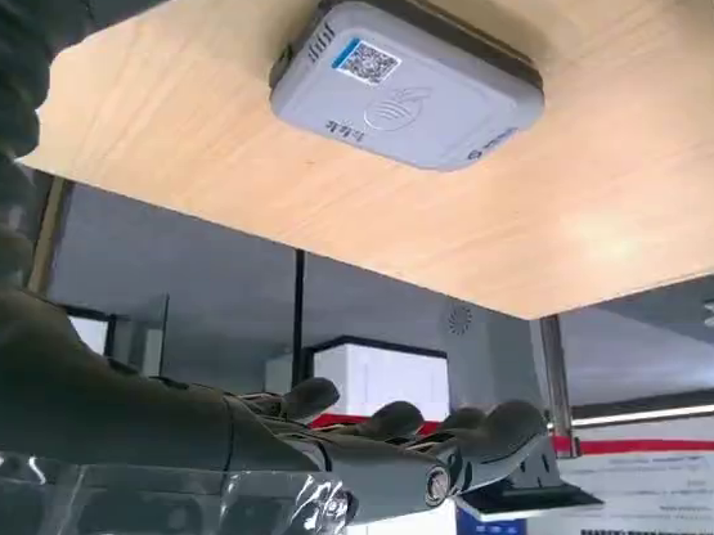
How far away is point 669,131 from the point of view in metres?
0.337

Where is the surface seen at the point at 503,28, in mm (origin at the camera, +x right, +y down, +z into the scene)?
(72, -116, 268)

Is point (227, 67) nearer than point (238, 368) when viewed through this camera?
Yes

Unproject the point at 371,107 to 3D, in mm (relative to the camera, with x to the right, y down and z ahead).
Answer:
(8, -79, 279)

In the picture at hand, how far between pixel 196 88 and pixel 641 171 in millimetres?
299

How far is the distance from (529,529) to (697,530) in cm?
220.7

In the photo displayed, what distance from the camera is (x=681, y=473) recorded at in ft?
21.154

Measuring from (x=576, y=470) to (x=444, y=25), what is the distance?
8177mm

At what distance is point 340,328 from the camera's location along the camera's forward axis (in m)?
3.616

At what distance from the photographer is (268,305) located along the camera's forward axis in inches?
124.01

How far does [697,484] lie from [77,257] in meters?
7.067

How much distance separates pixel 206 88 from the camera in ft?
1.039

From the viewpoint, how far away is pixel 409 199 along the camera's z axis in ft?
1.405

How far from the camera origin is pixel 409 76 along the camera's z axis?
257mm

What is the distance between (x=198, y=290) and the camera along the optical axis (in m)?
2.907

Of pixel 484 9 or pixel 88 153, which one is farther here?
pixel 88 153

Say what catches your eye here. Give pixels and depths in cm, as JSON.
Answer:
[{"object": "sensor", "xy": [407, 72], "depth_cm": 25.5}]

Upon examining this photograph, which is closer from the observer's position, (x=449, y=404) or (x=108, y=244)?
(x=108, y=244)
